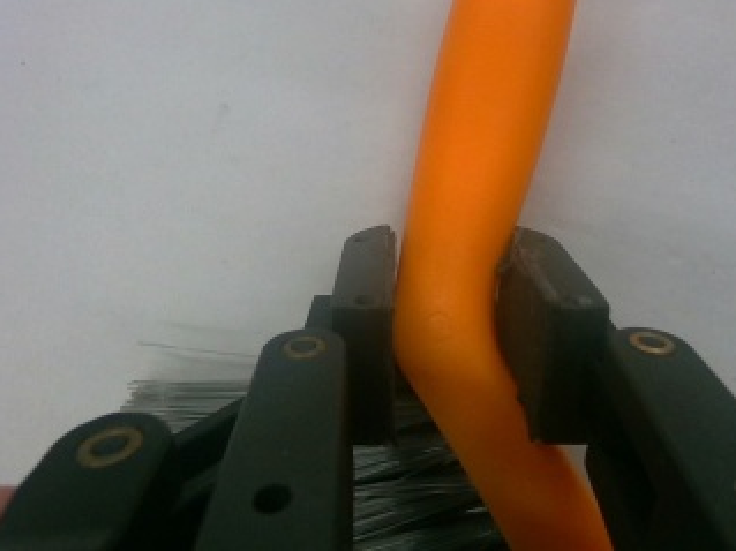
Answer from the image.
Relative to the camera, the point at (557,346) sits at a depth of 6.9 centimeters.
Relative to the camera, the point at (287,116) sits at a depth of 12.3 centimeters.
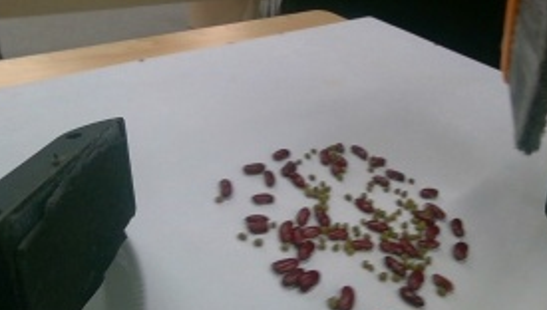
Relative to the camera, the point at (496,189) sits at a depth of 33.9 centimeters.
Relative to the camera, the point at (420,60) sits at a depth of 55.8 centimeters.
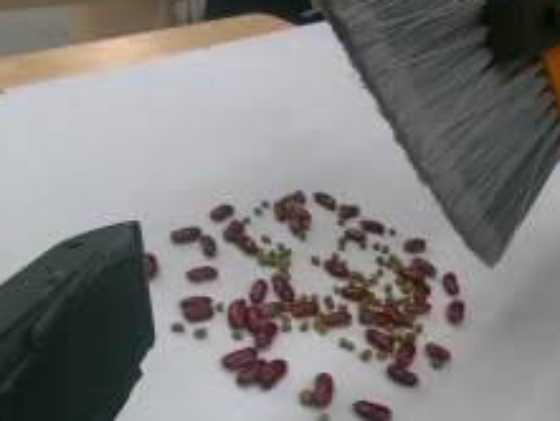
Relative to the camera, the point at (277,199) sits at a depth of 35.5 centimeters.
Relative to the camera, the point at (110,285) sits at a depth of 8.0 centimeters.
